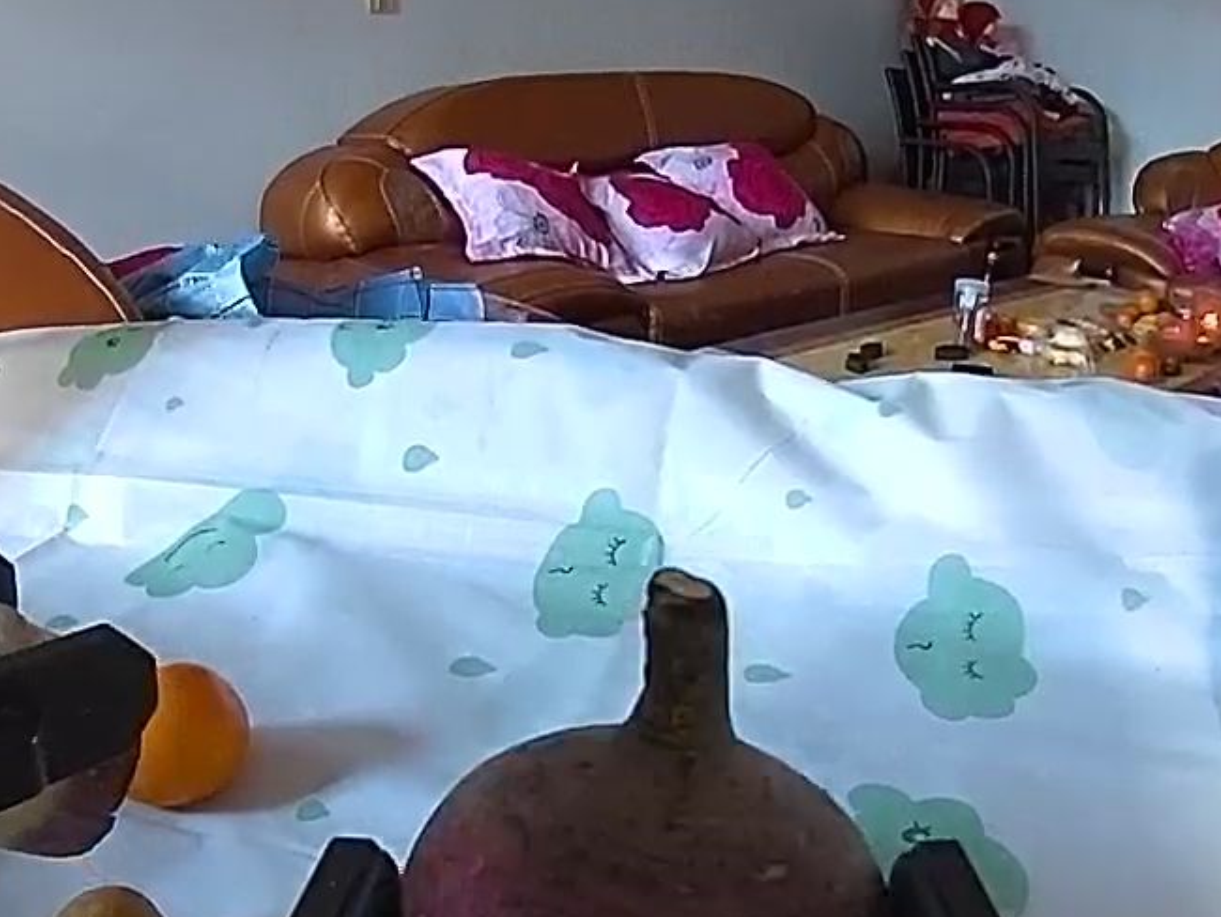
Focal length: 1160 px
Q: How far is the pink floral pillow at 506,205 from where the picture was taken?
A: Looks like 247.1 cm.
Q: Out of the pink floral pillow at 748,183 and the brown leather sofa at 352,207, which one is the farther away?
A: The pink floral pillow is more distant.
